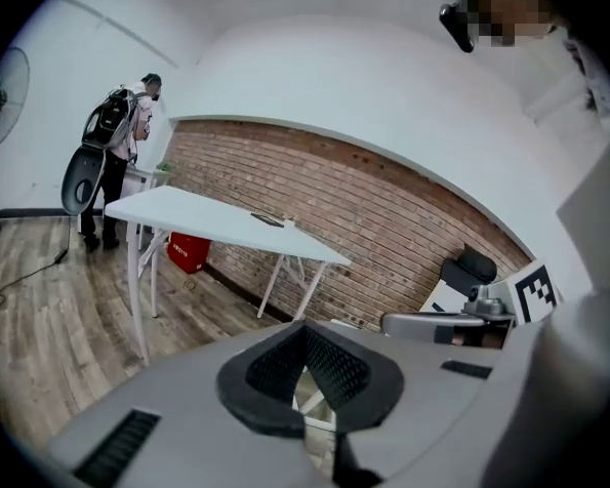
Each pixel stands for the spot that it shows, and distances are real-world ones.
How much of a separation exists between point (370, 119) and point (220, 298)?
1683mm

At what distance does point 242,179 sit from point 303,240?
866mm

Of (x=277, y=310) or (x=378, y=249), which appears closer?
(x=378, y=249)

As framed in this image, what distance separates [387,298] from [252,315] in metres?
1.00

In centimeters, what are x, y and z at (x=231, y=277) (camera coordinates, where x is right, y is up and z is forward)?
(-65.3, -29.9, 127.3)

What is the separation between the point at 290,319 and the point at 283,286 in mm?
276

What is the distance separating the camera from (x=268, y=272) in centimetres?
118.2

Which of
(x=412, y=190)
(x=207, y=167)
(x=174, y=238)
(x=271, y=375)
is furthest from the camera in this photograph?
(x=207, y=167)

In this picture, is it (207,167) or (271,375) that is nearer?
(271,375)

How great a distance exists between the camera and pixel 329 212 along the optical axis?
1.03 meters

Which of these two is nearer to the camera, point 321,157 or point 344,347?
point 344,347

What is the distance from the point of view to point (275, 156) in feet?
3.58

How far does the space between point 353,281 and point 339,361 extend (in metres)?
1.03

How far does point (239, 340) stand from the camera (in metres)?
0.08

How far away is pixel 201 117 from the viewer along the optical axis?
114.5 centimetres

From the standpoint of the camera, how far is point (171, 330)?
0.65m

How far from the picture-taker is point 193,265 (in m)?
1.20

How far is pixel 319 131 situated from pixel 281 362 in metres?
1.20

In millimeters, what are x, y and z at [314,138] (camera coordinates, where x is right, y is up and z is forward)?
(73, 780, 1010)

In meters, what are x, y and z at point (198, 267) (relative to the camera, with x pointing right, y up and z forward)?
(-0.996, -0.221, 1.261)

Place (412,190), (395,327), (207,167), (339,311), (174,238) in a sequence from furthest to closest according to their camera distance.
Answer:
(207,167) → (174,238) → (339,311) → (412,190) → (395,327)

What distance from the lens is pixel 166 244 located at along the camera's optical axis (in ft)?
4.33

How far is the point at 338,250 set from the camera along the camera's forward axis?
1.04 metres
